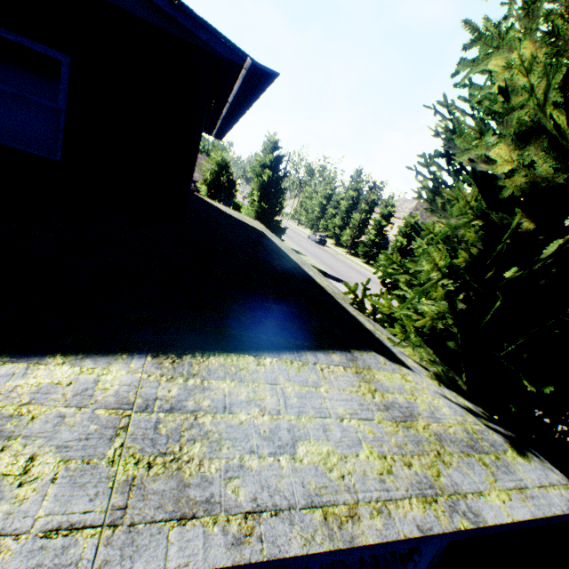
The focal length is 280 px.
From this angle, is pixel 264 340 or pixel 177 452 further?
pixel 264 340

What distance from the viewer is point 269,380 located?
3.07m

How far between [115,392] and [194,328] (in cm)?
111

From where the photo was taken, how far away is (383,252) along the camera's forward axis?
6836 mm

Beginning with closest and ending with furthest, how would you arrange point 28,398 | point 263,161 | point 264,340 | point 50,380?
point 28,398, point 50,380, point 264,340, point 263,161

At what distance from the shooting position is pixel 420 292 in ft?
13.8

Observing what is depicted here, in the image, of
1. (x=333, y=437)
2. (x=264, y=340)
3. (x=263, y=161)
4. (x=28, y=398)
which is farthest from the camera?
(x=263, y=161)

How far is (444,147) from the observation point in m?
4.93

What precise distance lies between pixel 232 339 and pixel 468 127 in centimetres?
513

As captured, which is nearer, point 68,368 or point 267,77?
point 68,368

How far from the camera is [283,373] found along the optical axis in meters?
3.23

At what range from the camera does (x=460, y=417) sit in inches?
148

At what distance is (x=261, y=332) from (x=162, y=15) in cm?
529

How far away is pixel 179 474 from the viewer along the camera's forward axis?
2.02m

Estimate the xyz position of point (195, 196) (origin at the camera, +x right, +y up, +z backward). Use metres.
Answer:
(-4.06, 3.98, -12.91)

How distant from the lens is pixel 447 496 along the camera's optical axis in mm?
2670

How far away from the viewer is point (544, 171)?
3648 mm

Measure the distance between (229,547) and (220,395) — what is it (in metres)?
1.12

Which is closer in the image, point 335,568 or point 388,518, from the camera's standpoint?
point 388,518

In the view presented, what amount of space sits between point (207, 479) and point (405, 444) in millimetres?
2097

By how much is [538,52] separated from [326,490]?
17.1ft

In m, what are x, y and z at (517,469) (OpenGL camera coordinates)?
(2.73, -2.16, -3.32)

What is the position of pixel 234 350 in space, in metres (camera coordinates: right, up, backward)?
(-0.58, -0.76, -3.26)
